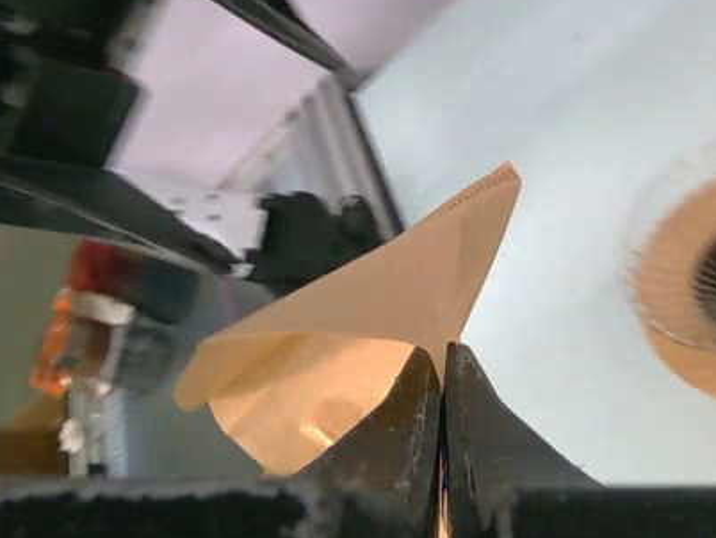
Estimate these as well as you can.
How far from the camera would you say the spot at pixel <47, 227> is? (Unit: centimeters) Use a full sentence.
Along the camera's viewing axis, the spot at pixel <47, 227> is 26.1 centimetres out.
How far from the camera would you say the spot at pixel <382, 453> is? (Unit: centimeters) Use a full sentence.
Looking through the camera, the spot at pixel <382, 453> is about 8.7 centimetres away.
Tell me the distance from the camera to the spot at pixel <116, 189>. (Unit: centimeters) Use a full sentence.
The z-distance from the camera to the spot at pixel <116, 189> is 28.9 centimetres.
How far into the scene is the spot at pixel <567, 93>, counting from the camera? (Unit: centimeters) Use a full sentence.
Relative to the camera, the spot at pixel <567, 93> sits at a depth of 61.1 centimetres.
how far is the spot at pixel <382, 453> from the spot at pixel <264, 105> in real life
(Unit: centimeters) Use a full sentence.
The real-world distance between the spot at pixel <264, 105> and the spot at pixel <382, 453> is approximately 85.4 centimetres.
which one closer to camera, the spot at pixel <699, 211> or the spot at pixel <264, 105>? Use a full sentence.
Measured from the camera, the closer of the spot at pixel <699, 211> and the spot at pixel <264, 105> is the spot at pixel <699, 211>.
